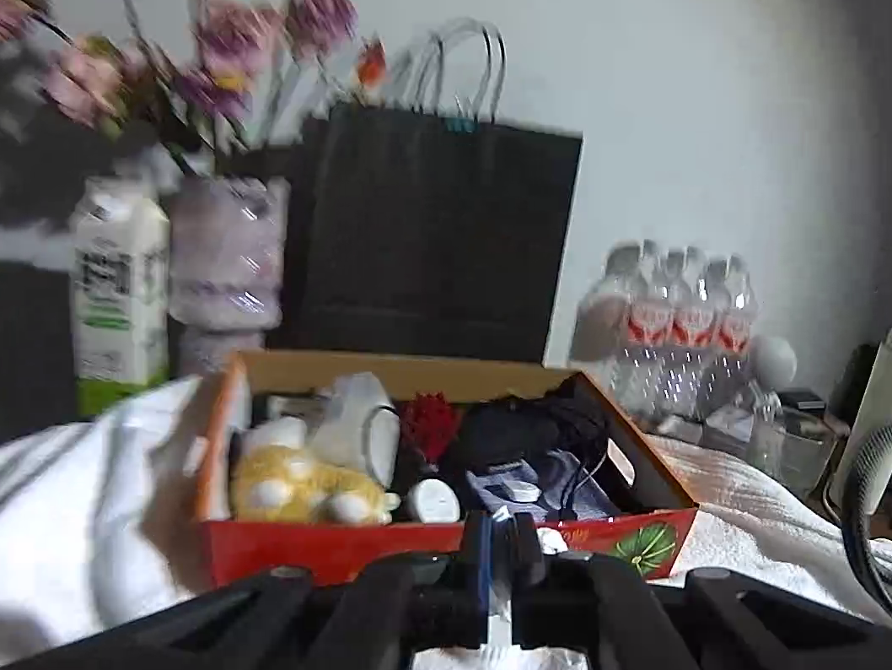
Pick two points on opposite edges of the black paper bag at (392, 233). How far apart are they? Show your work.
Actual span ≈ 27.6 cm
Opposite edges: (289, 222), (563, 252)
Apparent span = sqrt((563 - 289)^2 + (252 - 222)^2) = 276 px
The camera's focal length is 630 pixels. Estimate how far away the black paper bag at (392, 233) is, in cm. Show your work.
Depth = focal length * actual span / apparent span = 630 * 27.6 / 276 = 63.0 cm
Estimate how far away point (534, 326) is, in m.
0.643
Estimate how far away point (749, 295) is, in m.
0.777
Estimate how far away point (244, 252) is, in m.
0.558
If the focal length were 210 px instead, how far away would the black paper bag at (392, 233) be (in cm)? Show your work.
Depth = focal length * actual span / apparent span = 210 * 27.6 / 276 = 21.0 cm
